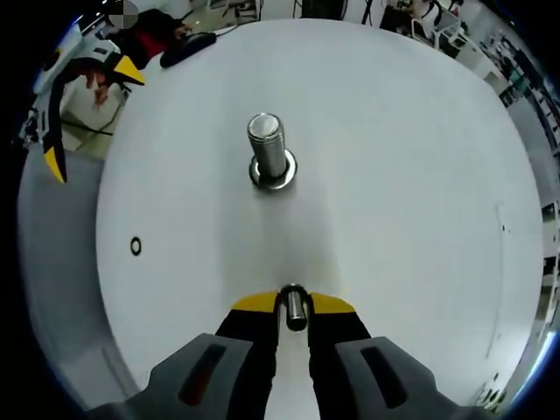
I want to know how far the spot at (402, 119) is from the camera.

Close to 0.164 m.

Quick one: depth of the spot at (399, 218)?

About 0.143 m from the camera.

distance camera the spot at (310, 196)

Roughly 0.147 m from the viewpoint.

From the camera, how far is the spot at (304, 270)?

0.137 m or so.

I want to know how far the spot at (399, 218) is from the spot at (134, 274).

Close to 0.264 m.

The spot at (230, 227) to the spot at (285, 344), how far?

0.106 m

For this image, is the spot at (230, 227) less than 0.1 m away from the camera? Yes or no?

No

Find the real distance, not the image one, between the spot at (402, 119) and the spot at (304, 270).

The distance is about 0.197 m.

